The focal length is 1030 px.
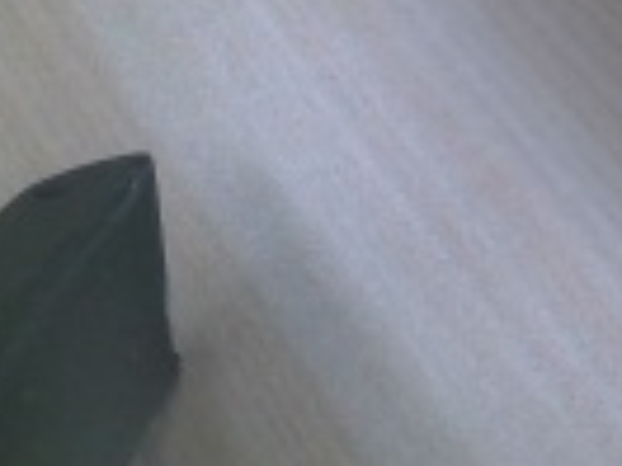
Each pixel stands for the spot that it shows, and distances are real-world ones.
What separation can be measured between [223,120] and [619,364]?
2.04 inches

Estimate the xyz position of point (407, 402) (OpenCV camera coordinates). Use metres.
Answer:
(0.010, 0.017, 0.102)

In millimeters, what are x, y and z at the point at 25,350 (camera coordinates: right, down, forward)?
(-17, 7, 68)

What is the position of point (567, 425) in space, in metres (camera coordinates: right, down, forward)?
(0.025, 0.019, 0.098)

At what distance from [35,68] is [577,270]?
68 millimetres

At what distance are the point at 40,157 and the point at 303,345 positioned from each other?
0.126ft

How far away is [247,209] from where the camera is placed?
4.48 inches

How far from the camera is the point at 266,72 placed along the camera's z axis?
0.121 meters

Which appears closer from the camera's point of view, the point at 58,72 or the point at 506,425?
the point at 506,425

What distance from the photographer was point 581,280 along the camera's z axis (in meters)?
0.104

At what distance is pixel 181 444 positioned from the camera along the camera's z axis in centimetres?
10.4

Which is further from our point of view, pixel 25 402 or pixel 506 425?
pixel 506 425

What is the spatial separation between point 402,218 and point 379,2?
29mm

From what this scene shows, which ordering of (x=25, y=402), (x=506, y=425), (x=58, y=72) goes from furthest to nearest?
(x=58, y=72), (x=506, y=425), (x=25, y=402)

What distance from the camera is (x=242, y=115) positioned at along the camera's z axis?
119 mm

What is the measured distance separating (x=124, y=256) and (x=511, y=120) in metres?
0.049

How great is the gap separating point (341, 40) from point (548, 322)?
42mm

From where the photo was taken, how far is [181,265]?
112mm

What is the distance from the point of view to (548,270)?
105mm

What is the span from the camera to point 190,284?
11.1 centimetres

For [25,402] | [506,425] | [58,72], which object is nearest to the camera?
[25,402]

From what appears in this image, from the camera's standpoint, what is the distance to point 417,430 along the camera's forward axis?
10.1 centimetres
